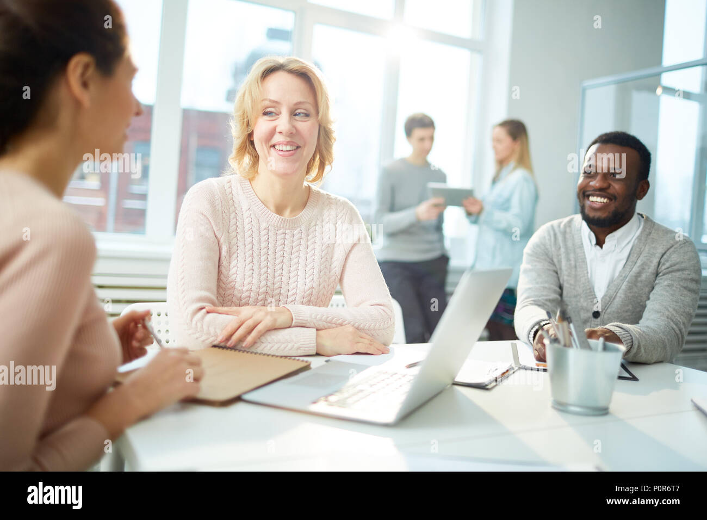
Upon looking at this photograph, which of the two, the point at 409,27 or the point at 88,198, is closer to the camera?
the point at 88,198

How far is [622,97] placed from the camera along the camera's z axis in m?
3.64

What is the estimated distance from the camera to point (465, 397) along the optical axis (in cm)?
93

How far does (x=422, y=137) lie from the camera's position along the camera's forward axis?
10.7ft

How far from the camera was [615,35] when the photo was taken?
4.39m

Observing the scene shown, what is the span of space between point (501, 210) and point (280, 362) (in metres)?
2.45

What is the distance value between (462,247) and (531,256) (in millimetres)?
2508

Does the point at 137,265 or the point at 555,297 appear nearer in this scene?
the point at 555,297

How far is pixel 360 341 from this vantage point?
122 centimetres

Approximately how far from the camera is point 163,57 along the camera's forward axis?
10.2 ft

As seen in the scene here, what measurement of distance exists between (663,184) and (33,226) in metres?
3.50

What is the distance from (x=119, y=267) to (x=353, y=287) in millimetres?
1893

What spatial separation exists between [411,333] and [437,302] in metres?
0.25

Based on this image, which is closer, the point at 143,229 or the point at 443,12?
the point at 143,229

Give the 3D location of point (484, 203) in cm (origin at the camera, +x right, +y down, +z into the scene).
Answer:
(75, -32, 326)

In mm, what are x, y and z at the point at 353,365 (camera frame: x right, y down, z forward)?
(1, 199, 1072)

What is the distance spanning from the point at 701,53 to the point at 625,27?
59cm

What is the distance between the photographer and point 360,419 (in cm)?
76

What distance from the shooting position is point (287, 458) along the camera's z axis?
646 millimetres

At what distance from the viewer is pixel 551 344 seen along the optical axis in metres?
0.87

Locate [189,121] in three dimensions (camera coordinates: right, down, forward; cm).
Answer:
(-92, -78, 322)
